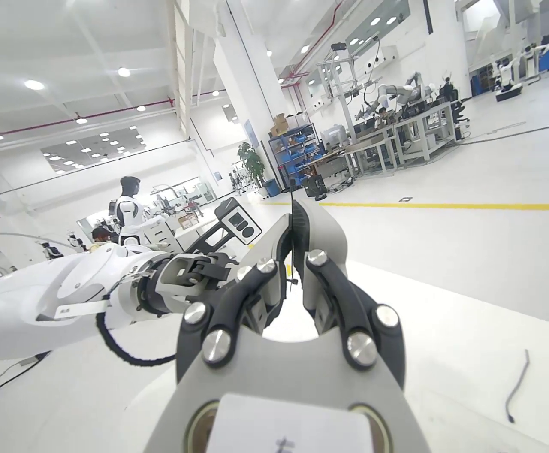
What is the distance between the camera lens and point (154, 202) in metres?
5.493

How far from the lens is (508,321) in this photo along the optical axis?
11.04 inches

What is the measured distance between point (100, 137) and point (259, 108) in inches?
192.07

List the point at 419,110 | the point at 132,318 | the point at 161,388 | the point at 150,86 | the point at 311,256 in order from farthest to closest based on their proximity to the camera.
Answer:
1. the point at 150,86
2. the point at 419,110
3. the point at 161,388
4. the point at 132,318
5. the point at 311,256

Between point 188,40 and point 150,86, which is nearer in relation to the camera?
point 188,40

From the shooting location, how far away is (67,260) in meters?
0.256

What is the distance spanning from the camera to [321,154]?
4.385 m

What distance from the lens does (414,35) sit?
446.1 centimetres

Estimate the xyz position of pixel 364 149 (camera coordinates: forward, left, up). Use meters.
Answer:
(3.682, -1.419, 1.217)

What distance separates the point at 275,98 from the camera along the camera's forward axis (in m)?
4.395

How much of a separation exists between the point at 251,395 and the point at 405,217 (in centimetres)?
230.6

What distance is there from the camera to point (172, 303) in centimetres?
19.4

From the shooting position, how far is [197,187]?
6149 millimetres

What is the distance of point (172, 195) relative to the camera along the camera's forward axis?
5.744 meters

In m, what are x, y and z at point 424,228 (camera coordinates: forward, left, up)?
(1.721, -1.205, -0.148)

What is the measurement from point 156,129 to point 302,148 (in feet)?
15.553

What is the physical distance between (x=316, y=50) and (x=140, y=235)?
6358 mm

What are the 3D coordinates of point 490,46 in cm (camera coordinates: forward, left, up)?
(415.9, -437.6, 362.1)

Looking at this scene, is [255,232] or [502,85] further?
[502,85]

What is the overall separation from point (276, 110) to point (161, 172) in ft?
13.478

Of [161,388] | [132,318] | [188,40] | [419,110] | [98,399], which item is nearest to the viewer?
[132,318]

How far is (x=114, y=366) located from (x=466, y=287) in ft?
8.574

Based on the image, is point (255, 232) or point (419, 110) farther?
point (419, 110)
